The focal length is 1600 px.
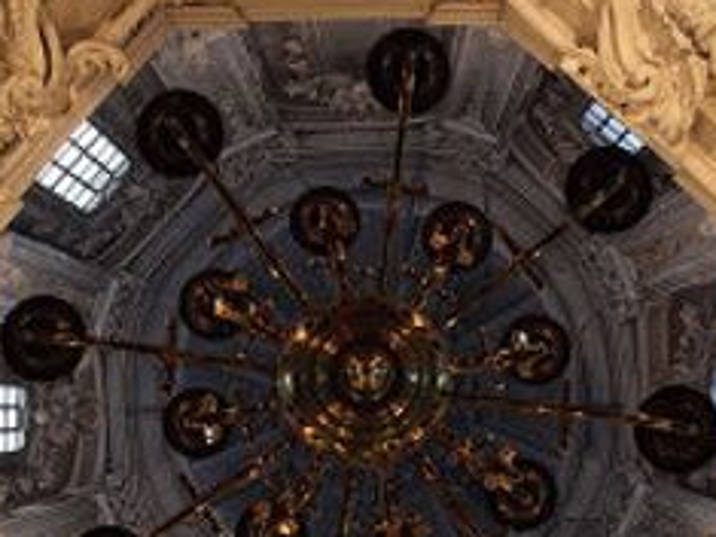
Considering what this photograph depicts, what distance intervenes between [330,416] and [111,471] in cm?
783

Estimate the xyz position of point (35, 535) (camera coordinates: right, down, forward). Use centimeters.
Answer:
(-337, 278, 1653)

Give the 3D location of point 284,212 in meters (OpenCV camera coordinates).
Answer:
(-0.74, -0.57, 16.37)

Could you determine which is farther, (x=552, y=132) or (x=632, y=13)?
(x=552, y=132)

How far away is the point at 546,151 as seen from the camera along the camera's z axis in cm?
1717

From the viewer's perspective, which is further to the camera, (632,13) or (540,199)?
(540,199)

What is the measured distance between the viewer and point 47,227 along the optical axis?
1709 cm

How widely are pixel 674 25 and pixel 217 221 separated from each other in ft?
29.9

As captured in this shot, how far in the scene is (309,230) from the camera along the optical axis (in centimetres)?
1093

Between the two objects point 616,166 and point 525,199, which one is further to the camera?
point 525,199

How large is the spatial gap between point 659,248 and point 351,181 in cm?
359

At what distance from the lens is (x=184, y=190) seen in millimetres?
18030

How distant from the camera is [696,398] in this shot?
1006cm

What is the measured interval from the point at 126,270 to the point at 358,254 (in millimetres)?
2852

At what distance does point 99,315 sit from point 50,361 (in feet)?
23.2

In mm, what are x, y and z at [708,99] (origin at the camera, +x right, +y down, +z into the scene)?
(2165, -1038, 10021)

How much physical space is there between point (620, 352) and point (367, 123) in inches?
148

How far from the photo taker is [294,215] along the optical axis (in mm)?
11027

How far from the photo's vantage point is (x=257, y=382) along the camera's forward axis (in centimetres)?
1814

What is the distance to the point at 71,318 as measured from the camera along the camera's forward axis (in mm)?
10594

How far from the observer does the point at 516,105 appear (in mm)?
17099
